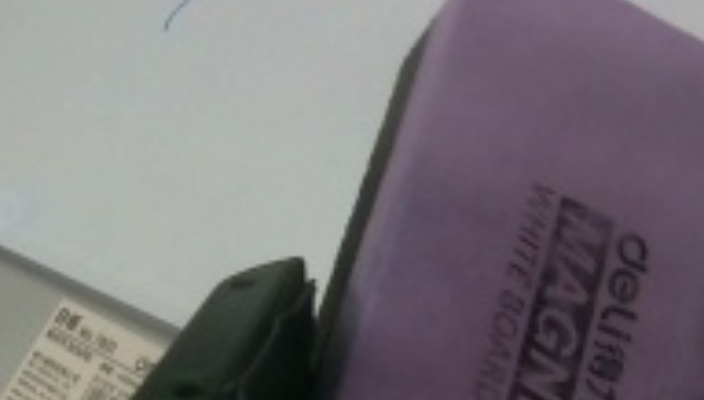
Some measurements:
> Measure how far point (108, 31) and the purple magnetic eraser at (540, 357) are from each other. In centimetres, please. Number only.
21.7
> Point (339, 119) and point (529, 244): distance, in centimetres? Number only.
10.9
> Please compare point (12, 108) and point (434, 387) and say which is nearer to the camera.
point (434, 387)
